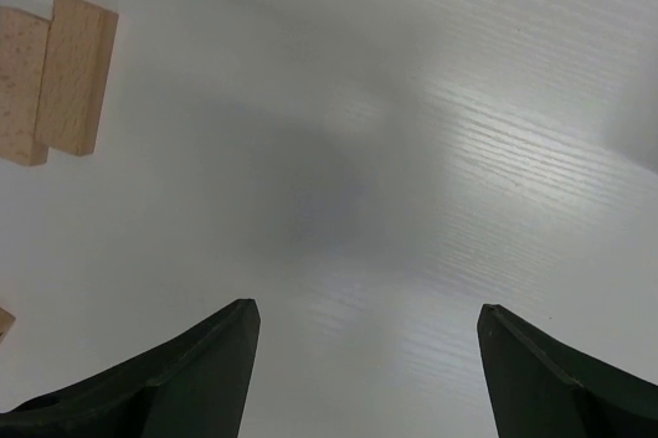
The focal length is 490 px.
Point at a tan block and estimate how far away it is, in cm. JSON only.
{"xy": [83, 26], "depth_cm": 23.6}
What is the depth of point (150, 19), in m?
0.244
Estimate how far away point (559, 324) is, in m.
0.280
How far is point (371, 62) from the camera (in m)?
0.245
